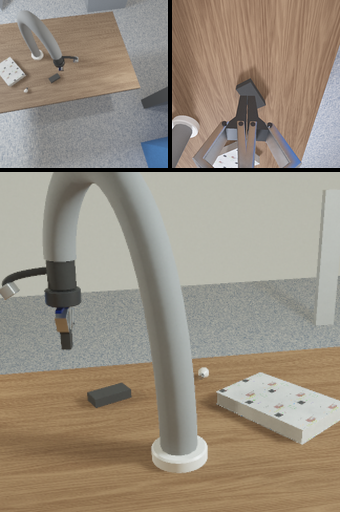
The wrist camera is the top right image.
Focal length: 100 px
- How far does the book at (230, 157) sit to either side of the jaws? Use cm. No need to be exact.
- Something like 6 cm to the left.
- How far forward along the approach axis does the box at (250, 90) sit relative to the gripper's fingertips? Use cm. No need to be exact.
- About 10 cm.
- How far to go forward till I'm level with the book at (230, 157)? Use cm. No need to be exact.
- About 8 cm, forward only.
